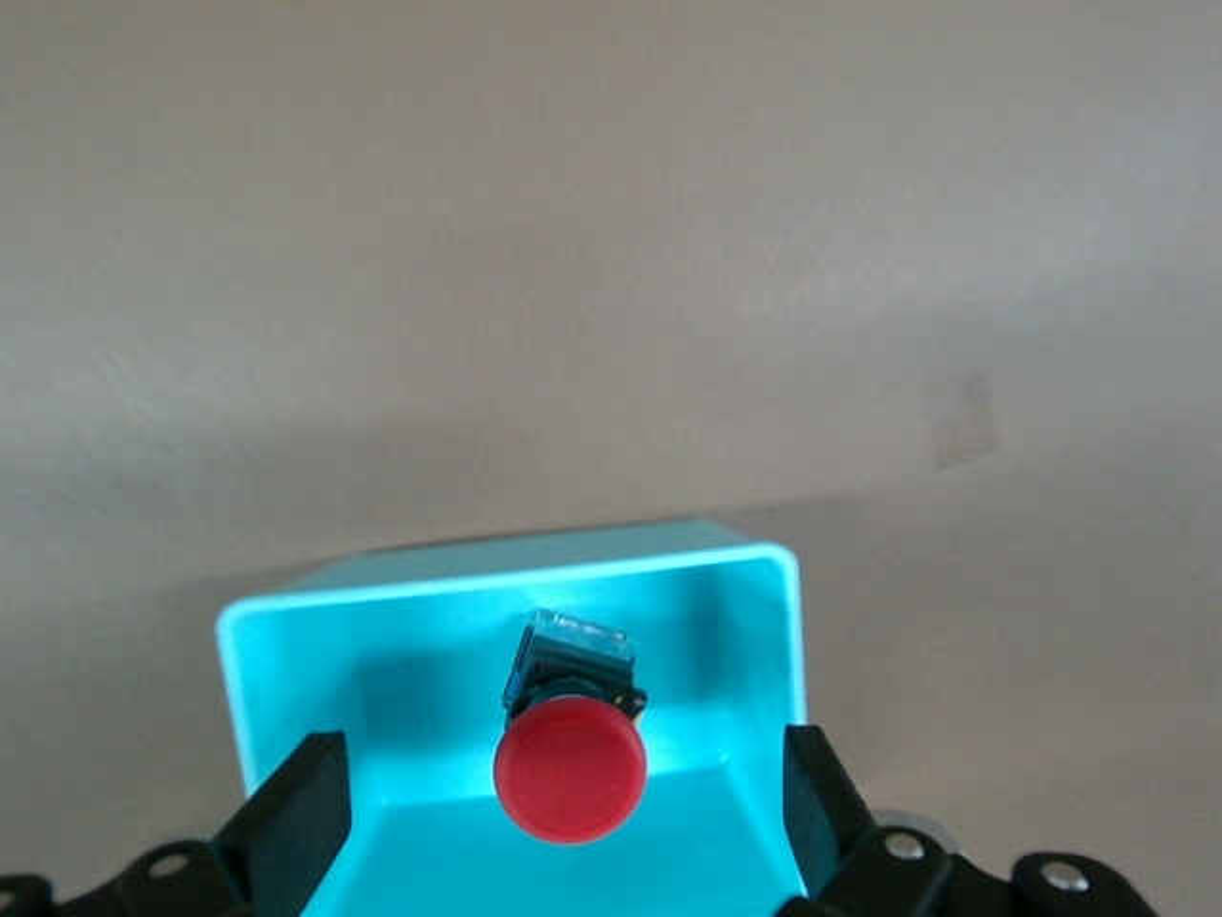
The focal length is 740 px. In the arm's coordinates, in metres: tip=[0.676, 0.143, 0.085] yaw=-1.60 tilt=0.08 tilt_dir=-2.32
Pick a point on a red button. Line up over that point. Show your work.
Red button: at (569, 768)
Spot straight below the gripper: (570, 712)
Gap right in the picture ≈ -0.001 m
Gap up in the picture ≈ -0.012 m
Picture right, in the arm's axes = (cos(yaw), sin(yaw)) = (cos(-1.60), sin(-1.60)) = (-0.029, -1.000)
Picture up, in the arm's axes = (-sin(yaw), cos(yaw)) = (1.000, -0.029)
Move = gap right * picture right + gap up * picture up = -0.001 * (-0.029, -1.000) + (-0.012) * (1.000, -0.029) = (-0.012, 0.001) m
New position = tip + move = (0.676, 0.143) + (-0.012, 0.001) = (0.664, 0.144) m
Distance to move = sqrt((-0.012)^2 + 0.001^2) = 0.012 m
Lined up to begin with (within 0.02 m)? 0.012 < 0.02, so yes
